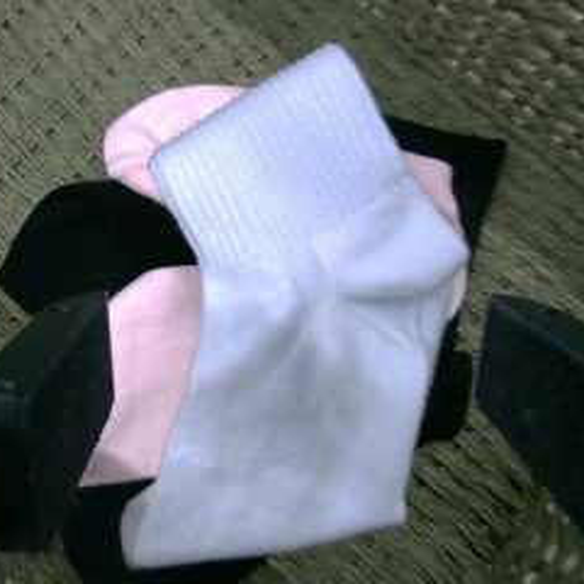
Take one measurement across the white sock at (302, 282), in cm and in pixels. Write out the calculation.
True size ~ 15.7 cm
Endpoints: (281, 551), (322, 48)
Apparent size = sqrt((322 - 281)**2 + (551 - 48)**2) = 505 px
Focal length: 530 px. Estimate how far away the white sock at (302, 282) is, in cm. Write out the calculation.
Depth = focal length * true size / apparent size = 530 * 15.7 / 505 = 16.5 cm
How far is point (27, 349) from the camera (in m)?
0.077
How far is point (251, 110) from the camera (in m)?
0.165
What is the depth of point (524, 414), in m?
0.085
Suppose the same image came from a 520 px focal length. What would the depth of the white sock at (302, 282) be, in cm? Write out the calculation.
Depth = focal length * true size / apparent size = 520 * 15.7 / 505 = 16.2 cm
